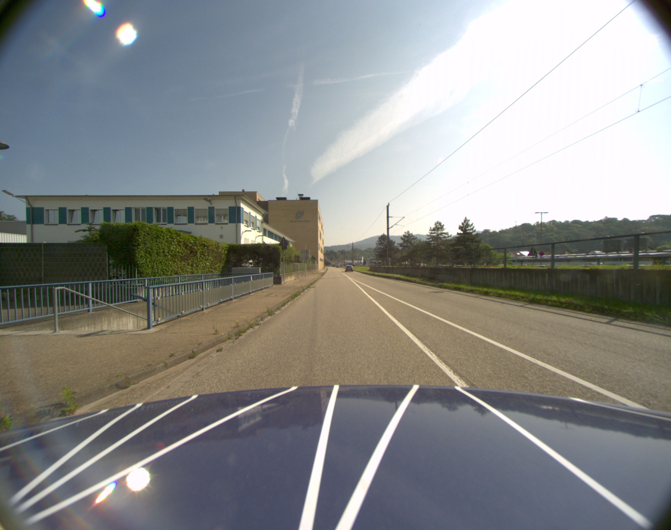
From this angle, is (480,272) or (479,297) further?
(480,272)

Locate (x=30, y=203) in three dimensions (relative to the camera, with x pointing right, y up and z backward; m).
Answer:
(-29.43, 6.18, -22.62)

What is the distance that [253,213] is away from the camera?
2664cm

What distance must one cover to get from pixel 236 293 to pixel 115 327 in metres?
4.05

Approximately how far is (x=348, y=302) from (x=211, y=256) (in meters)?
10.4

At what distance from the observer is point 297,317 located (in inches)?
315

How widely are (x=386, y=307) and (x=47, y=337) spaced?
32.7ft

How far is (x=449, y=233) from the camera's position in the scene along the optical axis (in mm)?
56598

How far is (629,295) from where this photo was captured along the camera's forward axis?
21.4ft

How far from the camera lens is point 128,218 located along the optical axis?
75.3ft

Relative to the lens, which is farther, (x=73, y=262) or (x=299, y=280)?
(x=299, y=280)

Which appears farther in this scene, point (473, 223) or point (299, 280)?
point (473, 223)

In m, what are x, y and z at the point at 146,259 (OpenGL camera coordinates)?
(-8.26, 0.35, -10.20)

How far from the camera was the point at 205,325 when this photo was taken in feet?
21.1

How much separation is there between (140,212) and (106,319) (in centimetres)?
2046

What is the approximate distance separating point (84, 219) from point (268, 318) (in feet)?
91.2

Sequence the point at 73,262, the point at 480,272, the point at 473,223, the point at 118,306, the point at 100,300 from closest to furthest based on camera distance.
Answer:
the point at 100,300
the point at 118,306
the point at 73,262
the point at 480,272
the point at 473,223

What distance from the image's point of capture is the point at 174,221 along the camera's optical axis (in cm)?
2302

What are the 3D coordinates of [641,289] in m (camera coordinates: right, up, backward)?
(8.13, -0.58, -6.29)

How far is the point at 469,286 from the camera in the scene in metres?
12.8

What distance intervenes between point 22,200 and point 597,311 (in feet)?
134

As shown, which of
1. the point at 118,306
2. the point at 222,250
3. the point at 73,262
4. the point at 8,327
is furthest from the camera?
the point at 222,250

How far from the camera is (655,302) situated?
19.6ft
